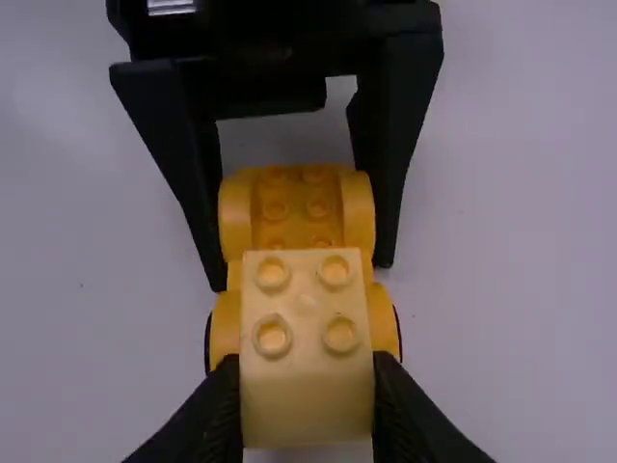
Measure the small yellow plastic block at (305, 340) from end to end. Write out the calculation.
Real span ≈ 4.8 cm
Endpoints: (302, 250), (309, 444)
Span in the image = √((309 − 302)² + (444 − 250)²) = 194 px
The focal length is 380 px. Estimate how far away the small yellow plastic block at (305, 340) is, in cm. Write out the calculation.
Distance from the camera = focal length × real span / span in the image = 380 × 4.8 / 194 = 9.4 cm
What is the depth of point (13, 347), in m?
0.145
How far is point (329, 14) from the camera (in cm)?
11.2
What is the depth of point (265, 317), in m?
0.093
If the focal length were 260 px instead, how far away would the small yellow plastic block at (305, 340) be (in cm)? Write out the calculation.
Distance from the camera = focal length × real span / span in the image = 260 × 4.8 / 194 = 6.4 cm
